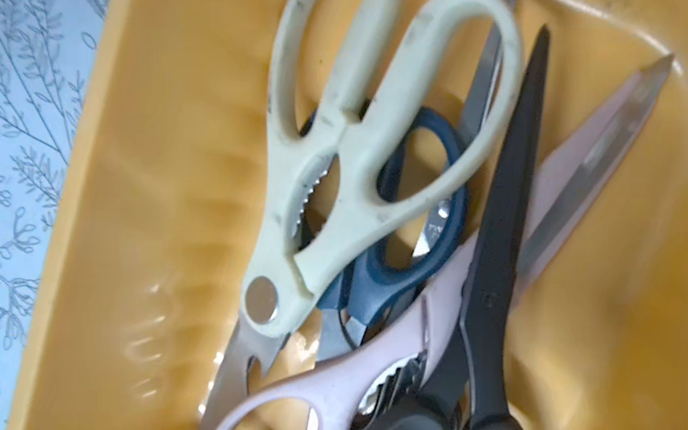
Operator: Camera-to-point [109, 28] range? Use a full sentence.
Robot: The distance from the camera to point [109, 28] comes out to 0.121 m.
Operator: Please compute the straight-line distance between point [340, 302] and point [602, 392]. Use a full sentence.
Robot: Measured point to point, point [340, 302] and point [602, 392] are 0.091 m apart.
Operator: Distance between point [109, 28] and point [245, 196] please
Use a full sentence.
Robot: A string stretched from point [109, 28] to point [245, 196] would measure 0.065 m.
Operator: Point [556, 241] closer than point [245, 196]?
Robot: Yes.
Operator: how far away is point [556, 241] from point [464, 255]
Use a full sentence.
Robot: The vector from point [464, 255] to point [556, 241] has a length of 0.030 m.
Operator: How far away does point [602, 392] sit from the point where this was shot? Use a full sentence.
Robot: The camera is separated from point [602, 392] by 0.128 m.
